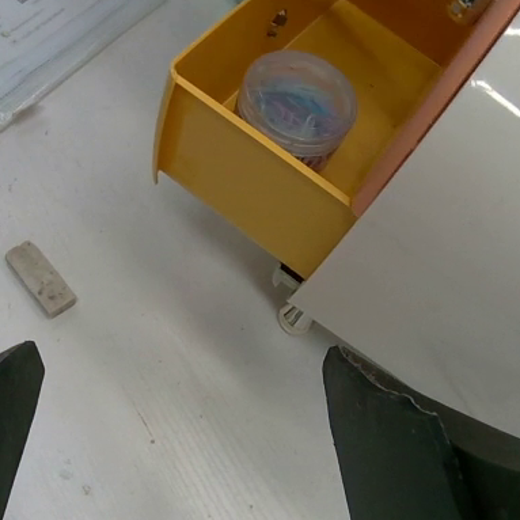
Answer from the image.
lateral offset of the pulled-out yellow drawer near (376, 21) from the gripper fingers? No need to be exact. Roughly 125 millimetres to the right.
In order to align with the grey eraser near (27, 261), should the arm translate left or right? That's left.
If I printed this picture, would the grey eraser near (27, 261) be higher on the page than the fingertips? Yes.
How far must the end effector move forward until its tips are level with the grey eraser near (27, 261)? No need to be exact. The grey eraser near (27, 261) is 163 millimetres ahead.
